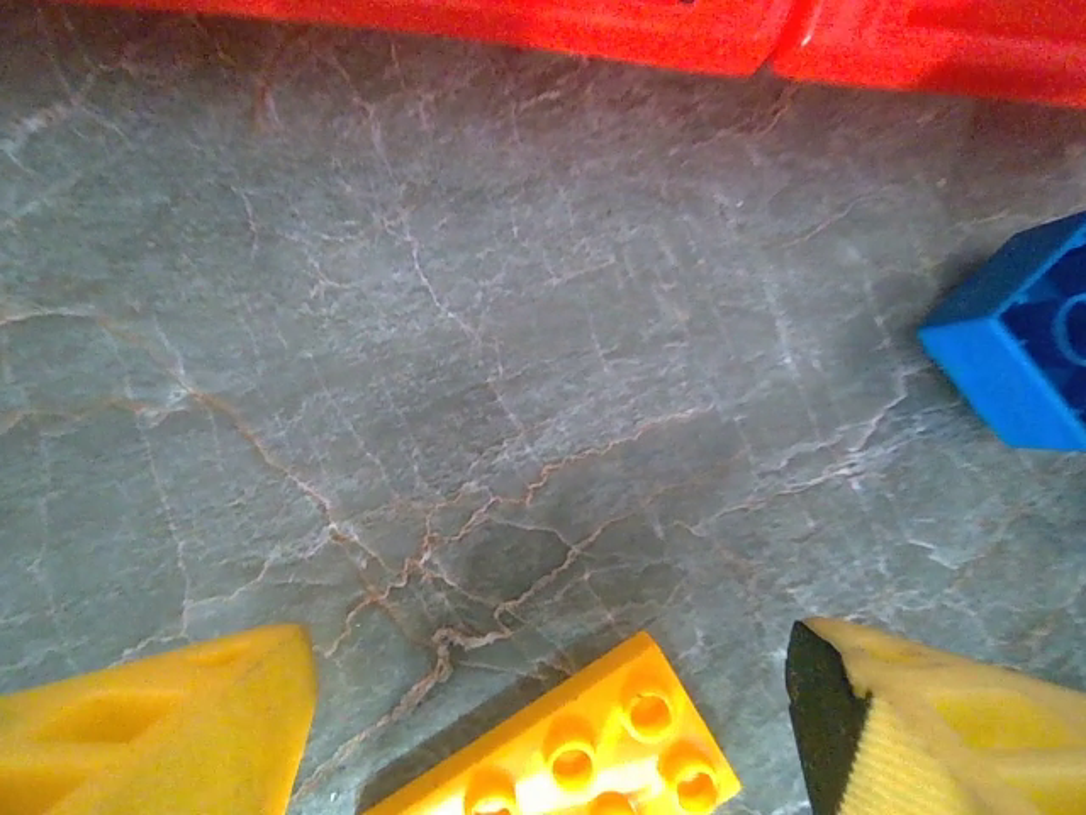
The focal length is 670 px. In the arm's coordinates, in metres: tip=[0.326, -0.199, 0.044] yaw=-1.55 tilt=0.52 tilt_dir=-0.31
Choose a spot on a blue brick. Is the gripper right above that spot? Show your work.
Blue brick: pixel (1027, 342)
Where the gripper would land: (513, 600)
Error right in the picture ≈ 0.094 m
Error up in the picture ≈ 0.047 m
Picture right, in the arm's axes = (cos(yaw), sin(yaw)) = (cos(-1.55), sin(-1.55)) = (0.021, -1.000)
Picture up, in the arm's axes = (-sin(yaw), cos(yaw)) = (1.000, 0.021)
Move = error right × picture right + error up × picture up = 0.094 × (0.021, -1.000) + 0.047 × (1.000, 0.021) = (0.049, -0.093) m
Target = tip + move = (0.326, -0.199) + (0.049, -0.093) = (0.375, -0.292) m
Length of the move = √(0.049² + (-0.093)²) = 0.105 m
Lined up (within 0.02 m)? 0.105 ≥ 0.02, so no
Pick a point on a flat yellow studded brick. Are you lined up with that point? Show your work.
Flat yellow studded brick: pixel (586, 756)
Where the gripper would land: (513, 600)
Error right in the picture ≈ 0.011 m
Error up in the picture ≈ -0.026 m
Picture right, in the arm's axes = (cos(yaw), sin(yaw)) = (cos(-1.55), sin(-1.55)) = (0.021, -1.000)
Picture up, in the arm's axes = (-sin(yaw), cos(yaw)) = (1.000, 0.021)
Move = error right × picture right + error up × picture up = 0.011 × (0.021, -1.000) + (-0.026) × (1.000, 0.021) = (-0.026, -0.012) m
Target = tip + move = (0.326, -0.199) + (-0.026, -0.012) = (0.300, -0.211) m
Length of the move = √((-0.026)² + (-0.012)²) = 0.029 m
Lined up (within 0.02 m)? 0.029 ≥ 0.02, so no
